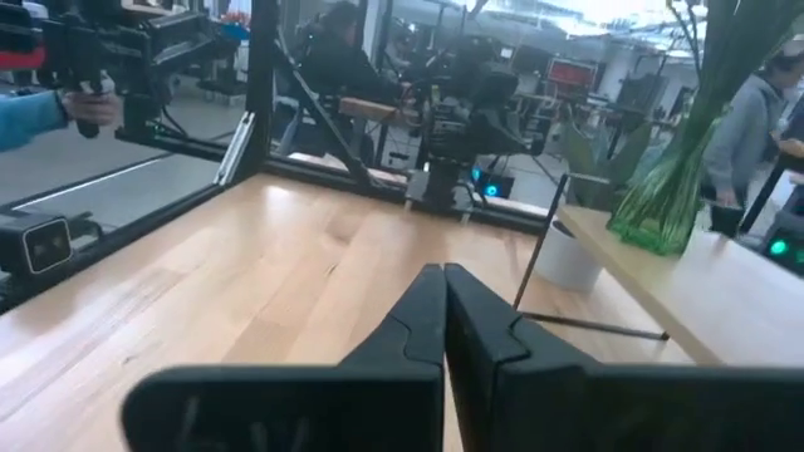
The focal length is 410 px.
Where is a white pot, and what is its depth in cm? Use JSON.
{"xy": [568, 268], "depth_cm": 57.2}
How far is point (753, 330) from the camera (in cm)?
24.9
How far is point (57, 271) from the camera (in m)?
0.384
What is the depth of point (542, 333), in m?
0.072
